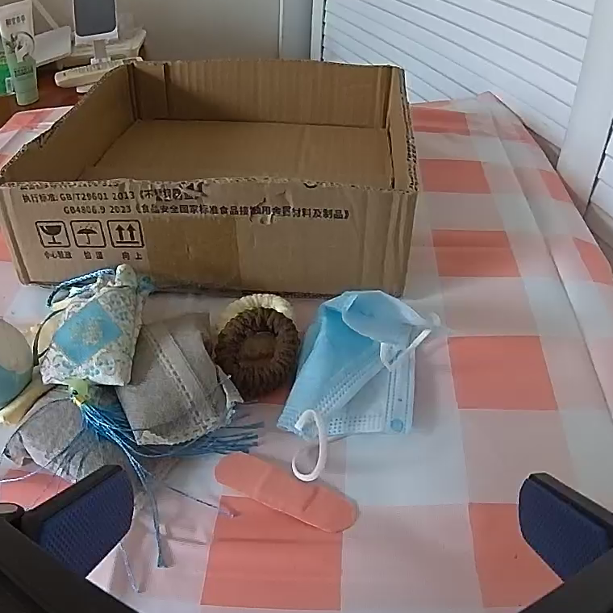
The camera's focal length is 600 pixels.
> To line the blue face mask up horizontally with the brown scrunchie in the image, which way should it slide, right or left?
left
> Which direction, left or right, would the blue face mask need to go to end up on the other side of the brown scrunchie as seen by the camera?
left
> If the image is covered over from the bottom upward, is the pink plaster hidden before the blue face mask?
yes
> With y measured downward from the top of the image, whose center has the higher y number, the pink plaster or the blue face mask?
the pink plaster
